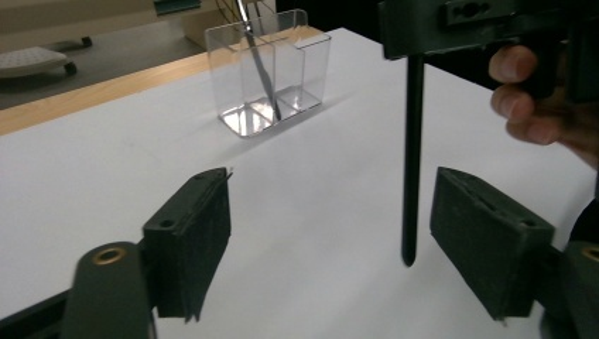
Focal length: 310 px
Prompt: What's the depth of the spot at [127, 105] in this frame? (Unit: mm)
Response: around 375 mm

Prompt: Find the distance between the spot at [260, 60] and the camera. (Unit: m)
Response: around 0.291 m

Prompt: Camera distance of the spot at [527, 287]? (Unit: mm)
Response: around 69 mm

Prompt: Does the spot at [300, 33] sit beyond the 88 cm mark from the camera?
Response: nope

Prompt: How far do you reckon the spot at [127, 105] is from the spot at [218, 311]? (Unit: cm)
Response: around 28.8 cm

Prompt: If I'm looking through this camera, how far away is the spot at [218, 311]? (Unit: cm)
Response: around 21.0 cm

